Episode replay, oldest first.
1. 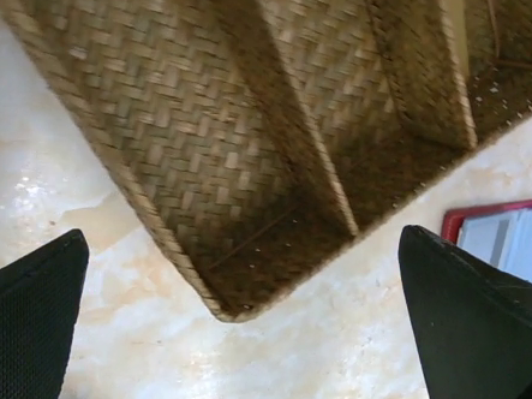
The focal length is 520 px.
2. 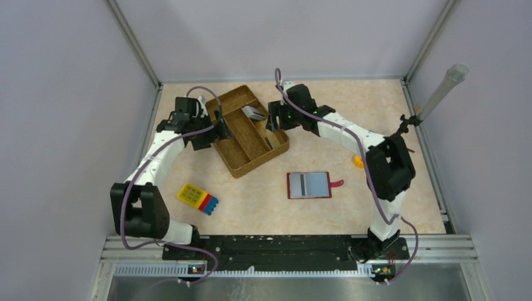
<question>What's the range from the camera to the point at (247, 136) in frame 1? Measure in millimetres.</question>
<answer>287 mm</answer>
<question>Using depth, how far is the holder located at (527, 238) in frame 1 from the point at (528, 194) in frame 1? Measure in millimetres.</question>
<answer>35 mm</answer>
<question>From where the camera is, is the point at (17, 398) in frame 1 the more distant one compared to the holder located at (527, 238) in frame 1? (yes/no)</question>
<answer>no</answer>
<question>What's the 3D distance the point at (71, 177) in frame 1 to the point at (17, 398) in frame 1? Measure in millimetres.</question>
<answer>168 mm</answer>
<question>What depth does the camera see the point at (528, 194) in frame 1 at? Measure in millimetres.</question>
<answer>424 mm</answer>
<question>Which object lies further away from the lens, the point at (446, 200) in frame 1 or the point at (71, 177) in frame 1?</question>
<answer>the point at (446, 200) in frame 1</answer>
